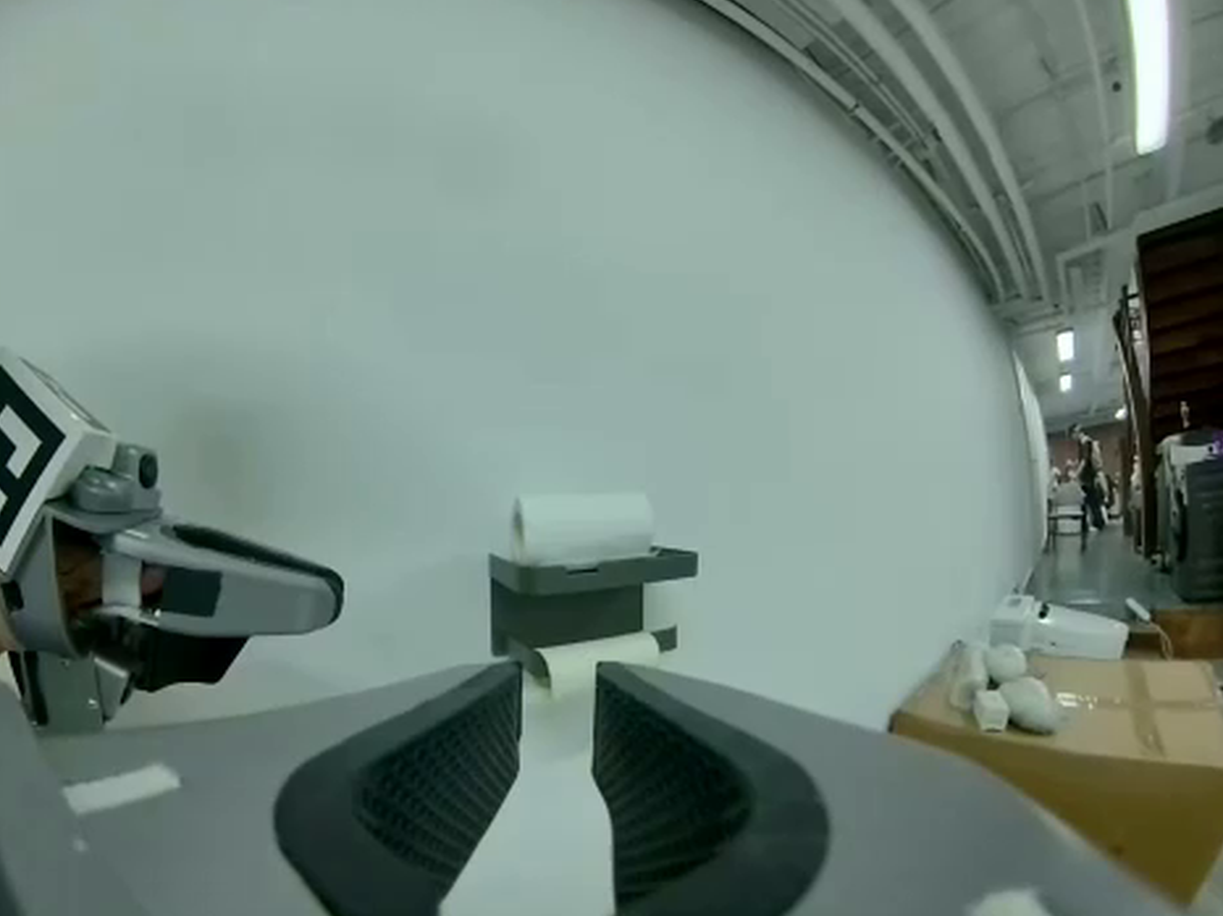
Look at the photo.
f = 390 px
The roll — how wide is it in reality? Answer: roughly 2.2 inches
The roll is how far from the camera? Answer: roughly 11.8 inches
